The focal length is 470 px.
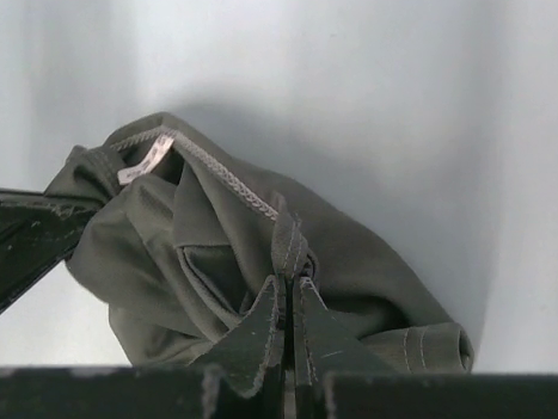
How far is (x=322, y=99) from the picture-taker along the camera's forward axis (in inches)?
9.07

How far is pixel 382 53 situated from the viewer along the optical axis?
0.215 meters

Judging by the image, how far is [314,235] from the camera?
7.86 inches

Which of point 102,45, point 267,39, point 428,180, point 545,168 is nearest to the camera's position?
point 545,168

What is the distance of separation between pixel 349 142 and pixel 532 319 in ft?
0.362

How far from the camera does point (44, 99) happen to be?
0.328 meters

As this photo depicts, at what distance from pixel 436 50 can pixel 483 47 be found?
1.9 cm

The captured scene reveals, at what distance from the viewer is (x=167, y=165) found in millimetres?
224

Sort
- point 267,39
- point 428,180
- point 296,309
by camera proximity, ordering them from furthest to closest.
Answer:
point 267,39 > point 428,180 > point 296,309

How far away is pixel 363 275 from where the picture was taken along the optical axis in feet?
0.634

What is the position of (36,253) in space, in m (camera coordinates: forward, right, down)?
(0.220, -0.112, 0.020)

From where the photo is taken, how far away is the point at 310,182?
23.5cm

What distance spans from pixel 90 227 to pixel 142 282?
3.7cm

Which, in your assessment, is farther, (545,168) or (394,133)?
(394,133)

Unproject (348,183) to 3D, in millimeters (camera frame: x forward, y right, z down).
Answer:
(225, 33, -13)

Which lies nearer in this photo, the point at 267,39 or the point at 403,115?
the point at 403,115

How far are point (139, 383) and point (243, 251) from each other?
0.478 feet

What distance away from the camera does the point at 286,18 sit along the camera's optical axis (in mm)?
237

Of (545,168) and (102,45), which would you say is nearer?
(545,168)

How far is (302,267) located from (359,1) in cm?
13.1

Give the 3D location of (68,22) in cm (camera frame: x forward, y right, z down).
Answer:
(31.0, -13.4, -12.0)

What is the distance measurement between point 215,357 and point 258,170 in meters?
0.143

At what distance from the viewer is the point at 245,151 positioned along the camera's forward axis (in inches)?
9.94
